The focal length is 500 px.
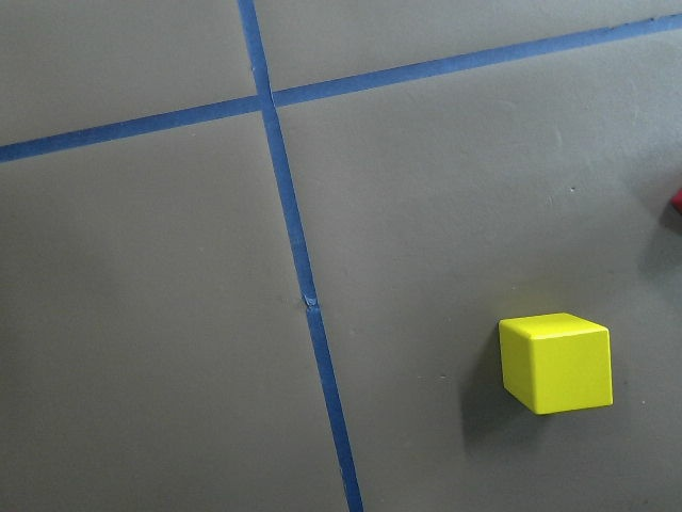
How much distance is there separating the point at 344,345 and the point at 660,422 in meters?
0.234

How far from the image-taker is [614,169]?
337 mm

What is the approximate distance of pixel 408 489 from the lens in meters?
0.344

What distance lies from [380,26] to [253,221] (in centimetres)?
15.0

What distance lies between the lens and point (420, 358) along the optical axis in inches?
13.28

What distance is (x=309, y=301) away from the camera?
329 mm

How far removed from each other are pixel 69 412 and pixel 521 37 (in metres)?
0.385

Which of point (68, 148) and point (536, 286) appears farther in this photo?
point (536, 286)

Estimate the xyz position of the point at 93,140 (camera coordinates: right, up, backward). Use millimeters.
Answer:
(-157, 75, -313)

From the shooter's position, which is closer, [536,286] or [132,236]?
[132,236]

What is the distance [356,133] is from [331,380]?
164 millimetres

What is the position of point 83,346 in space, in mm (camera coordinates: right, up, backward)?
(-167, -57, -322)

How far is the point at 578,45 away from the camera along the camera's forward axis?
0.328 meters

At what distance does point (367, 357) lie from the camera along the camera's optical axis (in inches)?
13.19

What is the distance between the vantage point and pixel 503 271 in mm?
337

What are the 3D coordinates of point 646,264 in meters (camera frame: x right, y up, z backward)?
(0.211, -0.004, -0.343)

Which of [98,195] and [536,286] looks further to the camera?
[536,286]

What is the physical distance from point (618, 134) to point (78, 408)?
404 millimetres

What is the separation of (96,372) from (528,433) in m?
0.295

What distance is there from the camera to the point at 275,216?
324mm

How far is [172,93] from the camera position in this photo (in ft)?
1.029
